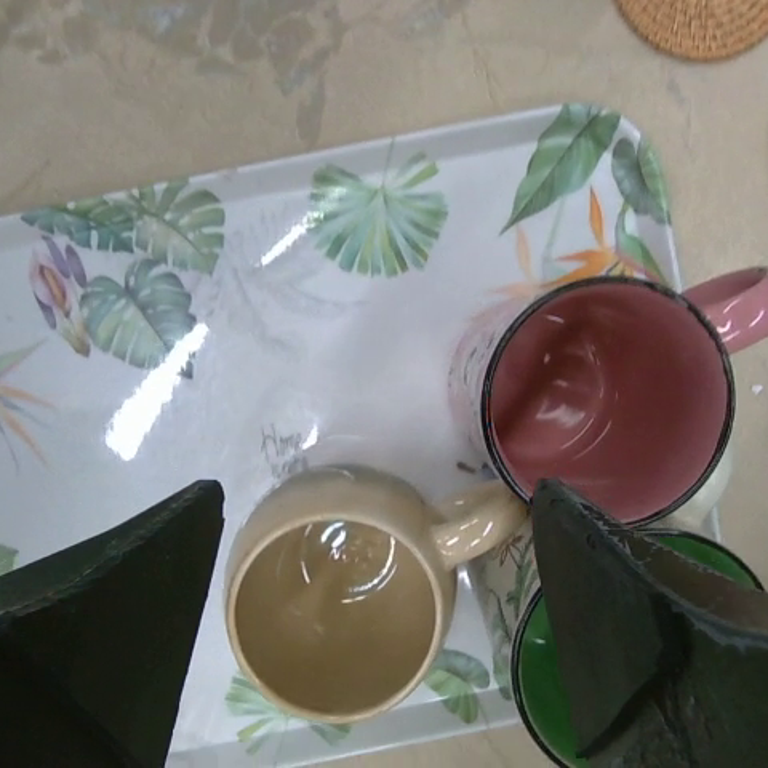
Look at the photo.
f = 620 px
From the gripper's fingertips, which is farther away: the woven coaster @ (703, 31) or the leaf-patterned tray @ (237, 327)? the woven coaster
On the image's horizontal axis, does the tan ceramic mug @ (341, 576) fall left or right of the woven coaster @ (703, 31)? left
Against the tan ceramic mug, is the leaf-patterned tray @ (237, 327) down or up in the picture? up
